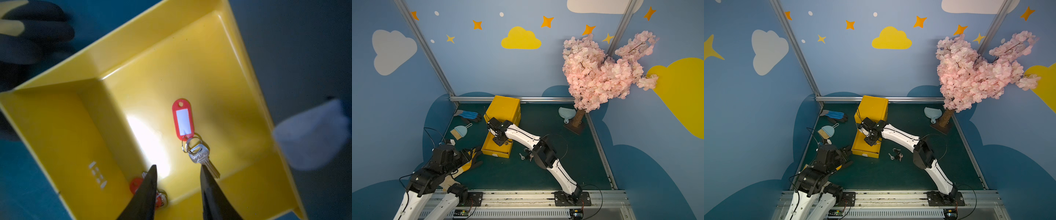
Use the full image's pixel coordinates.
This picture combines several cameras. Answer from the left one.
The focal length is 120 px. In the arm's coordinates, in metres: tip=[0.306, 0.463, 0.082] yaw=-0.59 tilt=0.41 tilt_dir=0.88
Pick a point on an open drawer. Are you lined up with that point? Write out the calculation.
Open drawer: pixel (133, 47)
Spot straight below the gripper: (173, 146)
Gap right in the image ~ -0.041 m
Gap up in the image ~ 0.104 m
Image right, in the arm's axes = (cos(yaw), sin(yaw)) = (cos(-0.59), sin(-0.59)) = (0.831, -0.556)
Image up, in the arm's axes = (-sin(yaw), cos(yaw)) = (0.556, 0.831)
Move = gap right * image right + gap up * image up = -0.041 * (0.831, -0.556) + 0.104 * (0.556, 0.831) = (0.024, 0.109) m
Target = tip + move = (0.306, 0.463) + (0.024, 0.109) = (0.330, 0.572) m
Length of the move = sqrt(0.024**2 + 0.109**2) = 0.112 m
Lined up (within 0.02 m)? 0.112 >= 0.02, so no
